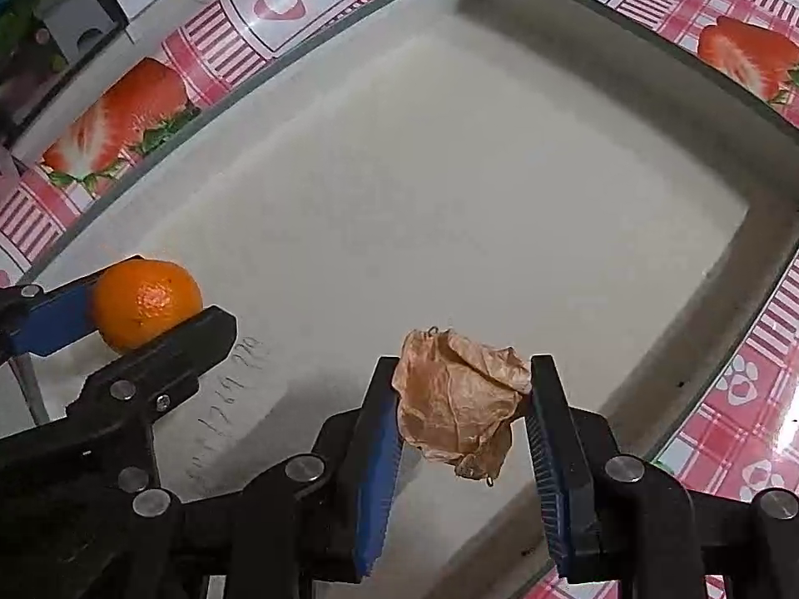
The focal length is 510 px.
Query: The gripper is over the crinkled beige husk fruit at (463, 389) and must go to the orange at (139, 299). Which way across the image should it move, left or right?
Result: left
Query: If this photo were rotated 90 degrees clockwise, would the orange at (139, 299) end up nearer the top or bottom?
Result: top
